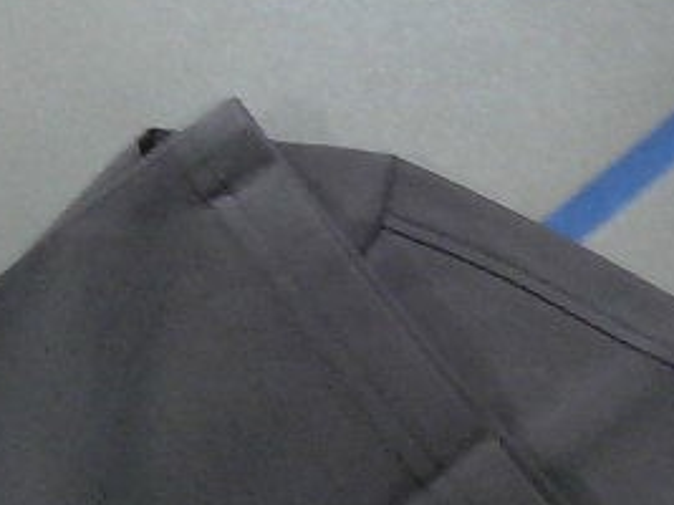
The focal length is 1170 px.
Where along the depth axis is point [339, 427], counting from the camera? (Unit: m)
0.267
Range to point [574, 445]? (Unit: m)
0.254
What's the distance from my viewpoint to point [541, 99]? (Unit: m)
0.277
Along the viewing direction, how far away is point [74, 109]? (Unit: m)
0.300
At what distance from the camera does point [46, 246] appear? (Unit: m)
0.293
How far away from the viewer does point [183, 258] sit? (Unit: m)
0.284
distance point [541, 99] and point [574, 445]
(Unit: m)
0.082
